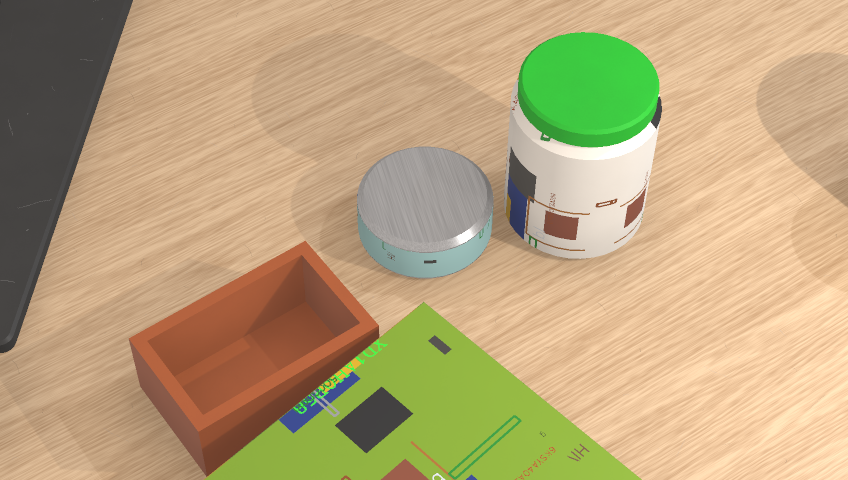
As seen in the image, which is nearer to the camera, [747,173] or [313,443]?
[313,443]

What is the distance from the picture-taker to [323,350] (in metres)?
0.908

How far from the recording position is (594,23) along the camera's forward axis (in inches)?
44.95

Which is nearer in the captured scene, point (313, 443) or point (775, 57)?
point (313, 443)

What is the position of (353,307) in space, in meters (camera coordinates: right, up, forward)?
(-0.041, -0.039, 0.926)

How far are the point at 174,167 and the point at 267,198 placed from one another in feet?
0.222

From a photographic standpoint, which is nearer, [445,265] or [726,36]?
[445,265]

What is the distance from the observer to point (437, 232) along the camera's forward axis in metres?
0.980

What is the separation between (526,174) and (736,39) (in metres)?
0.251

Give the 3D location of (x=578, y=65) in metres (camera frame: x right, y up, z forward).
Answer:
(0.091, 0.103, 0.950)

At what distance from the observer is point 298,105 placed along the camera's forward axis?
1091 mm

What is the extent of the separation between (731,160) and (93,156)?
0.421m

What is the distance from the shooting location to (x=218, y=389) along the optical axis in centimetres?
94.7

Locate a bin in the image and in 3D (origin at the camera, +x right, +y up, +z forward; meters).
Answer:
[248,351], at (-0.105, -0.067, 0.964)

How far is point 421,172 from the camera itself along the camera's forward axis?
3.311 feet

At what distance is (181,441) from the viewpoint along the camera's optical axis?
926mm

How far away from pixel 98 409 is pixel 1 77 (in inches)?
10.74

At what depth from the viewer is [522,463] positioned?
2.817ft
